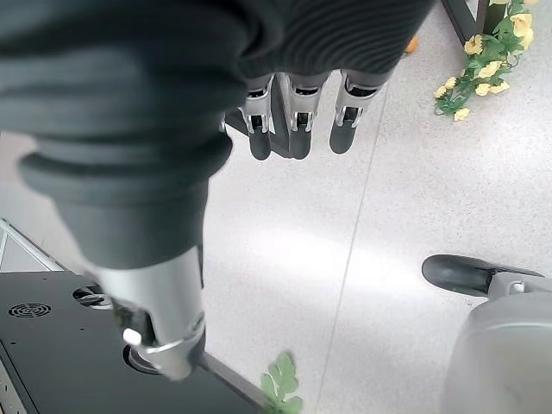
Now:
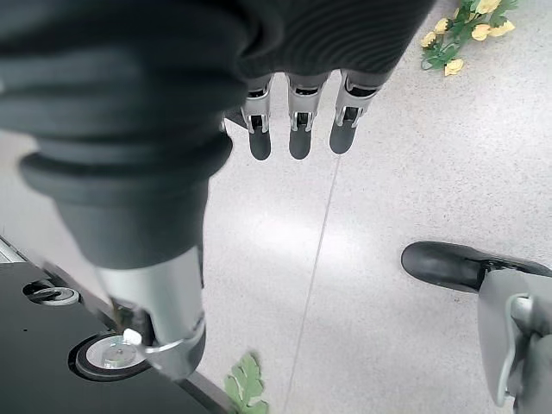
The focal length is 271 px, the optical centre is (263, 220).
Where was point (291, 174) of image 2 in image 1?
[323, 196]
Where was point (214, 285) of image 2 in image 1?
[250, 291]
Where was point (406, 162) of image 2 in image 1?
[424, 188]
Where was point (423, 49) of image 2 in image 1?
[436, 99]
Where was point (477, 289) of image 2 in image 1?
[486, 292]
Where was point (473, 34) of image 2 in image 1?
[477, 90]
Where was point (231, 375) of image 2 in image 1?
[267, 373]
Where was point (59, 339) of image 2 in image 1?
[112, 338]
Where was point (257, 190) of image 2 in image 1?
[292, 209]
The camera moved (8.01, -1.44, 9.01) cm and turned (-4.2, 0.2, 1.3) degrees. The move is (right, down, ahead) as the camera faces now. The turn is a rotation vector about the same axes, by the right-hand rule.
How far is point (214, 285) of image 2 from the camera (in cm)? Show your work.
Match in image 1: (250, 291)
Lens distortion: small
With the camera's turn undone = (250, 291) rotated by (4.2, -0.2, -1.3) degrees = (251, 270)
Shift in x = 251 - 214 = 37 px
Pixels from centre = 251 - 263 = -12 px
Depth = (focal length * move right - pixels from centre * move ahead) / shift = (271 * 8.01 - (-12) * 9.01) / 37 = (2170.71 - (-108.12)) / 37 = 2278.83 / 37 = 61.6 cm
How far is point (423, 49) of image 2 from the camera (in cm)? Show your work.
Match in image 1: (436, 99)
Lens distortion: small
With the camera's turn undone = (436, 99) rotated by (4.2, -0.2, -1.3) degrees = (438, 71)
Shift in y = 71 - 49 = 22 px
Pixels from centre = 71 - 220 = -149 px
Depth = (focal length * move down - pixels from centre * move ahead) / shift = (271 * (-1.44) - (-149) * 9.01) / 22 = (-390.24 - (-1342.49)) / 22 = 952.25 / 22 = 43.3 cm
